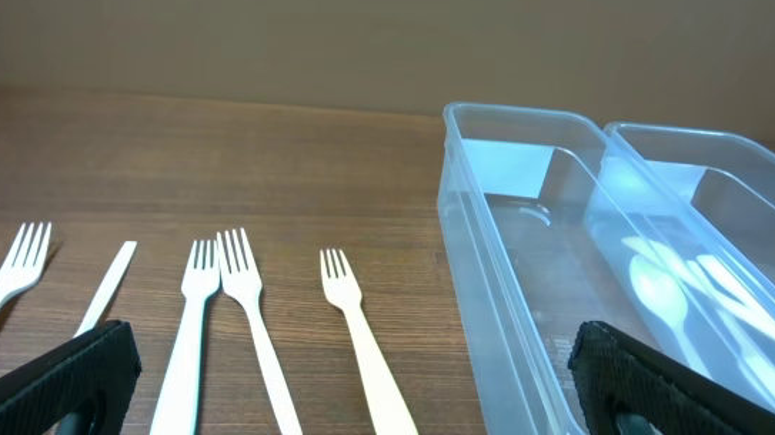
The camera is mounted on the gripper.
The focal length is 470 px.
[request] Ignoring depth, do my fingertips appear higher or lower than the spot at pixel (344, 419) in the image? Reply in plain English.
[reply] The fingertips are higher in the image.
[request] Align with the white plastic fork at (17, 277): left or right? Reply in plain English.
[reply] I'd say left.
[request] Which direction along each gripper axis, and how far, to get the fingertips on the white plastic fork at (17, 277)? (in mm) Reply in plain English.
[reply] Shift 240 mm to the left, 132 mm down and 189 mm forward.
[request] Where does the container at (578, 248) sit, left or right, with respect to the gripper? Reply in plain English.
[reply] For the container at (578, 248), it's right.
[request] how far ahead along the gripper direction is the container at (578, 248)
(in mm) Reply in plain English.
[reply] 267 mm or so.
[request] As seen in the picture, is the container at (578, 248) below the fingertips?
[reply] No.
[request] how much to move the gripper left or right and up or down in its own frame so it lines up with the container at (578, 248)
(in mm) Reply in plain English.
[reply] The in-plane displacement from the gripper axis to the container at (578, 248) amounts to 193 mm to the right and 161 mm down.
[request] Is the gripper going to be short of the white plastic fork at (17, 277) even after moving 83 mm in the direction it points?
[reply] yes
